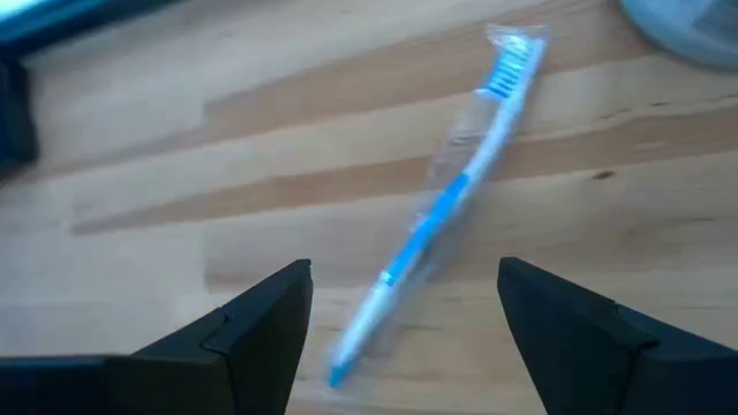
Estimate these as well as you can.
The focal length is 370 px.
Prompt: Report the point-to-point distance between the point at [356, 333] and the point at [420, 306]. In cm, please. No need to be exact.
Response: 3cm

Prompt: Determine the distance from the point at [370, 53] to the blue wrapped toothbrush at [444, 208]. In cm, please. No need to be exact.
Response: 9cm

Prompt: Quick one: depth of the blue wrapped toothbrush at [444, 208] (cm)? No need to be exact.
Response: 17cm

